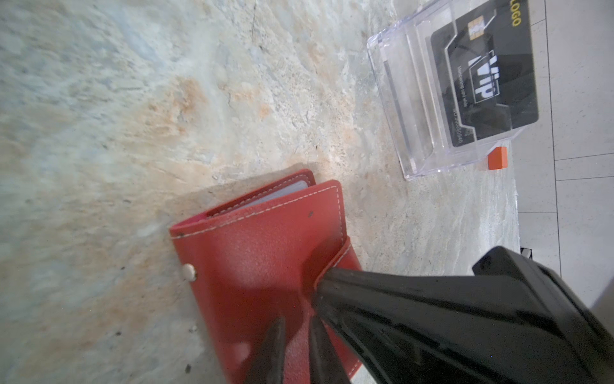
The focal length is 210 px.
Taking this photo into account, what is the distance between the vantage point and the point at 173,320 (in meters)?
0.08

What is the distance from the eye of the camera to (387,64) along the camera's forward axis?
17.4cm

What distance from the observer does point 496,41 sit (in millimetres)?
153

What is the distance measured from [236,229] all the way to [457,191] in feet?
0.89

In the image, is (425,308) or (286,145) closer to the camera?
(425,308)

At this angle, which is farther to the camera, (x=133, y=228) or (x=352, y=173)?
(x=352, y=173)

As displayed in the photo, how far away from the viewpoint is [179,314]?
8.4cm

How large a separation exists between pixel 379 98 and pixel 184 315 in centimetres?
18.1

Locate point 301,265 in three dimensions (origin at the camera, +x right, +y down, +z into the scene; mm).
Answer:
(3, 30, 112)

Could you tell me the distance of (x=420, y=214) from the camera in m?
0.20

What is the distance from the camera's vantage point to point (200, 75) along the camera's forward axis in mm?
91

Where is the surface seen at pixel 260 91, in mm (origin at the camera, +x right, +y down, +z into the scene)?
(-18, -52, 107)

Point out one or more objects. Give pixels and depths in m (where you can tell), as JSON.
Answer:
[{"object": "card holder", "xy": [258, 252], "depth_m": 0.100}, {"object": "clear plastic box", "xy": [398, 109]}, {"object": "black credit card", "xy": [481, 76], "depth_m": 0.162}]

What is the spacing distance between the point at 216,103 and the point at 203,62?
1.6 centimetres

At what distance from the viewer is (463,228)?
260mm

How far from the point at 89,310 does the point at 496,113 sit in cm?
26.0

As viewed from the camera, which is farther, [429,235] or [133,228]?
[429,235]

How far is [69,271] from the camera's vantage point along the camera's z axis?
0.219ft
